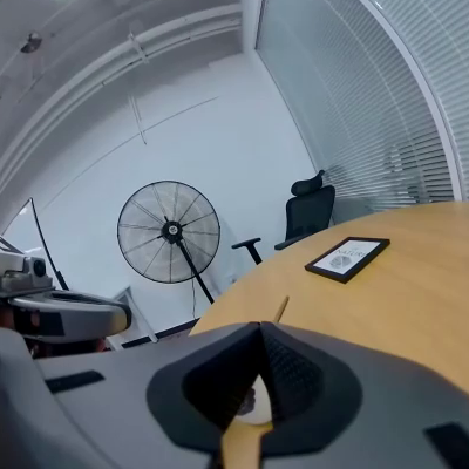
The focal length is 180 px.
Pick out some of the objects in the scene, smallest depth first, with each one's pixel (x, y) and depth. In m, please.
1. black office chair: [310, 211]; 1.269 m
2. black standing fan: [169, 232]; 1.273 m

